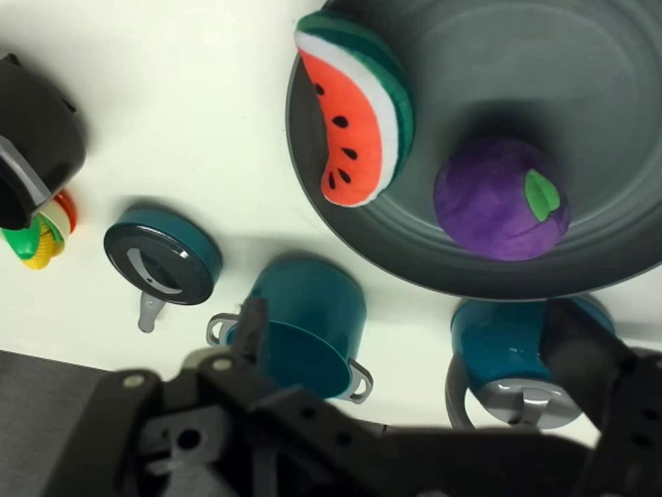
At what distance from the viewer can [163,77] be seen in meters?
0.353

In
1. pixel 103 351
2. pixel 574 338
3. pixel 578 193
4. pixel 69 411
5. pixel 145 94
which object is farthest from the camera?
pixel 69 411

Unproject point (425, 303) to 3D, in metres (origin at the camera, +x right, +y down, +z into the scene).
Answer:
(0.083, 0.049, 0.455)

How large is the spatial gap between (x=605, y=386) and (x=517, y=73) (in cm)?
20.4

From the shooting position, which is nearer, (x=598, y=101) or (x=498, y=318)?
(x=598, y=101)

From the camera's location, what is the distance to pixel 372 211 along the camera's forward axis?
359 millimetres

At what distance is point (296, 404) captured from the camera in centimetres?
9.4

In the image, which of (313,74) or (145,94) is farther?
(145,94)

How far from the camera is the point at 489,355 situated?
15.37 inches

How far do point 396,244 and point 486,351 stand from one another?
4.34 inches

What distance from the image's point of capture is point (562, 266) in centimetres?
34.8

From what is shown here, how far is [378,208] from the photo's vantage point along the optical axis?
0.359 meters

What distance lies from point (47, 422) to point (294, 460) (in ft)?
5.026

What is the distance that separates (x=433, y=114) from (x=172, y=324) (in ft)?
1.414

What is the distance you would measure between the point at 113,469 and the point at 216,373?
0.032 metres

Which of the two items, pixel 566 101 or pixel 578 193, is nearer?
pixel 566 101

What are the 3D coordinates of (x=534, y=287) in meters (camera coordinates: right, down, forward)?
(0.140, 0.027, 0.357)

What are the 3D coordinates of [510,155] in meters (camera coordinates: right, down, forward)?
(0.092, -0.048, 0.266)

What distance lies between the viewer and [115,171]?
435mm

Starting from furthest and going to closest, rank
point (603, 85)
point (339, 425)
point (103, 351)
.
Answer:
point (103, 351)
point (603, 85)
point (339, 425)

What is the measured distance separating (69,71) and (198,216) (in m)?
0.151

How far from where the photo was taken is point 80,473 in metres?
0.081

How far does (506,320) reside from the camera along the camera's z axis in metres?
0.393
